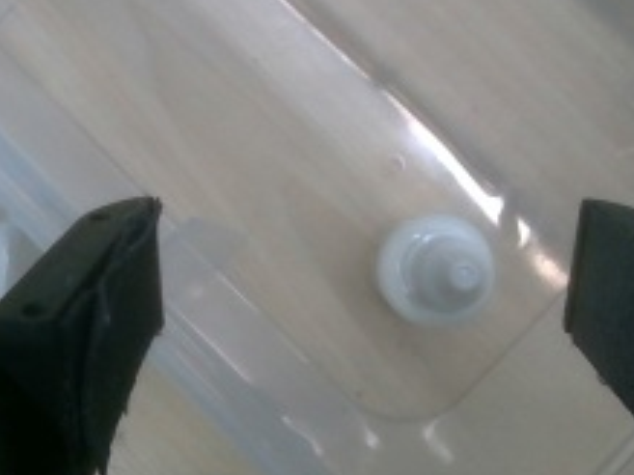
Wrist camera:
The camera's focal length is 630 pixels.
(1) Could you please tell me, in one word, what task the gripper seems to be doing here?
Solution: Picking
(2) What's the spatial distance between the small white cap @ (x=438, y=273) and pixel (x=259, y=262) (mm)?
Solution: Somewhere around 63 mm.
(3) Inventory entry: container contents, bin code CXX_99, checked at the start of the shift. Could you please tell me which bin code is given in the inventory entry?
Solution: Bin code CXX_99
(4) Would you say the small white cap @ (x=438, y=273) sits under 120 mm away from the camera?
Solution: no
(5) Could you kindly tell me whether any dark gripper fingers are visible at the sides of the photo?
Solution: Yes, dark gripper fingers are visible at the left and right sides.
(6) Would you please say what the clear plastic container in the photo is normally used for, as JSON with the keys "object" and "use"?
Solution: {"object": "clear plastic container", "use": "holding or storing items"}
